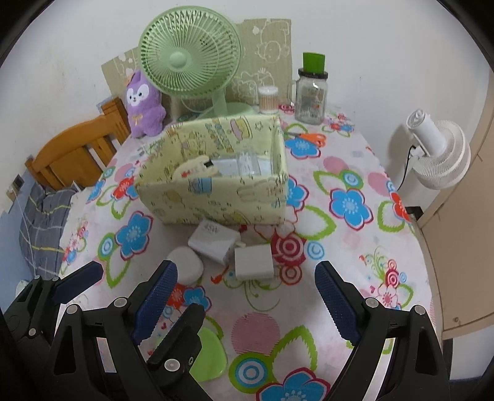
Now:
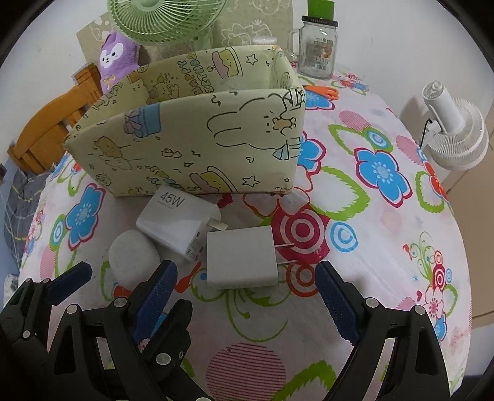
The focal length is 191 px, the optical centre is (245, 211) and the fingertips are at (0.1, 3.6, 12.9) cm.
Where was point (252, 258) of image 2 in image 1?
[260, 262]
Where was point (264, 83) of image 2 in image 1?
[267, 143]
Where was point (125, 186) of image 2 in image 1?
[175, 217]
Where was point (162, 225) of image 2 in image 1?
[207, 244]
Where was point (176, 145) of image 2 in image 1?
[218, 200]
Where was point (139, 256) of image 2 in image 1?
[191, 264]
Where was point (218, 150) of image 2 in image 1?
[241, 203]
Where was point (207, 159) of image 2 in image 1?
[235, 207]
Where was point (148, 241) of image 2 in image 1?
[195, 254]
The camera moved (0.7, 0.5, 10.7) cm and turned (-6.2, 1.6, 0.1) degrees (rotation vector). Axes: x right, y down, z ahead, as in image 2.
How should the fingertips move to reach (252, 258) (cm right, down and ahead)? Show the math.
Match in image 1: (260, 262)
Lens distortion: too large to triangulate
Estimated depth: about 11.7 cm
Right of the camera = (x - centre x) * depth / focal length = (252 - 245) * 11.7 / 191 = 0.4 cm
Down from the camera = (y - centre y) * depth / focal length = (258 - 211) * 11.7 / 191 = 2.9 cm
Offset = (right, down, depth) - fingertips = (0.4, 2.9, 11.7) - (0.1, 3.6, 12.9) = (0.3, -0.7, -1.2) cm
Between the fingers? yes
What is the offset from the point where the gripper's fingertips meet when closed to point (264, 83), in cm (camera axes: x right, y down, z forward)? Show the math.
Match in image 1: (267, 143)
Lens distortion: too large to triangulate
Estimated depth: about 19.4 cm
Right of the camera: about 2.3 cm
Down from the camera: about -15.6 cm
Offset = (right, down, depth) - fingertips = (2.3, -15.6, 19.4) - (0.1, 3.6, 12.9) = (2.2, -19.2, 6.5) cm
Between the fingers? no
